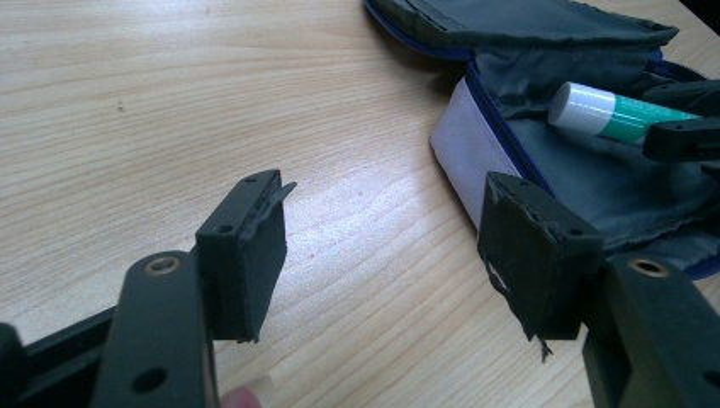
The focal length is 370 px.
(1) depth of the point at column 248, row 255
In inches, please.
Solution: 3.1 inches
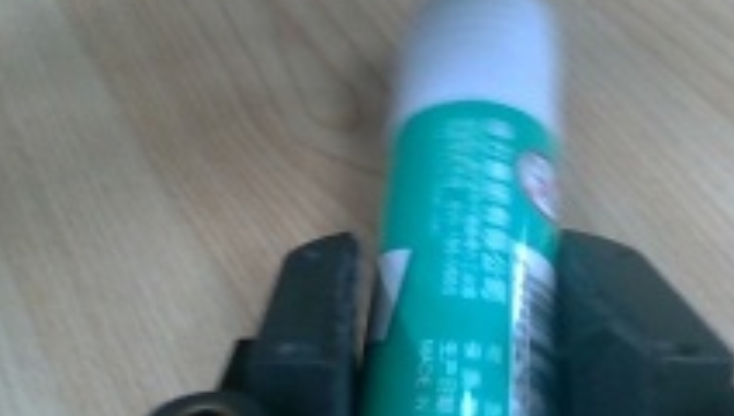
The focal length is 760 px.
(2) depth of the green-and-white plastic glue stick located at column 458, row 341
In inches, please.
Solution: 3.1 inches
